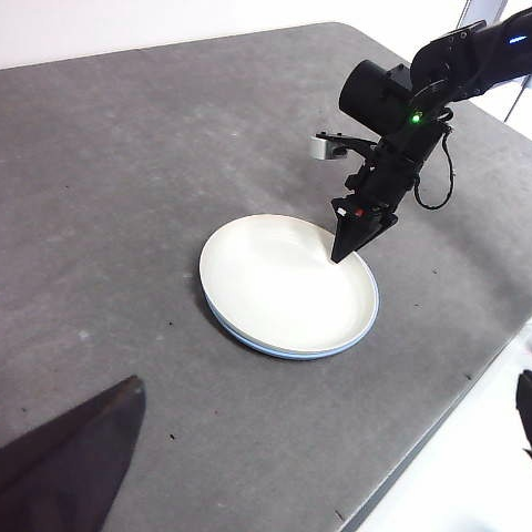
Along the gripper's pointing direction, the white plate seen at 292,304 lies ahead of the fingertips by 41.0 cm.
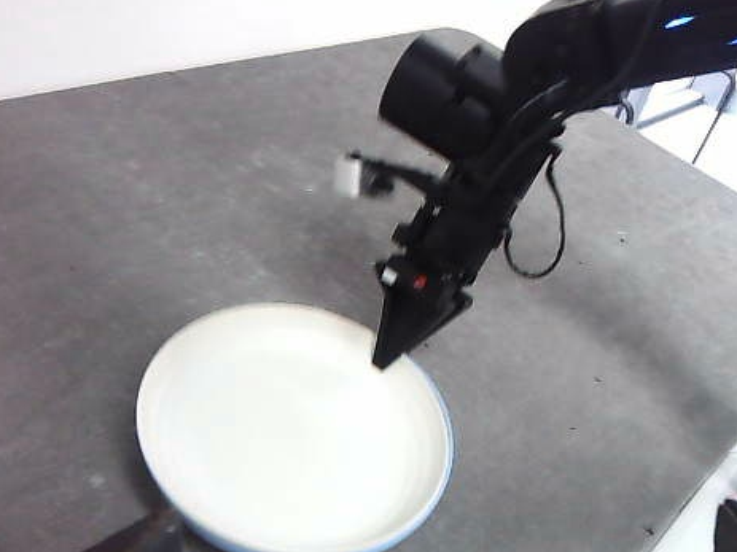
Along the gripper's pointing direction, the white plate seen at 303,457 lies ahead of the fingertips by 35.0 cm.
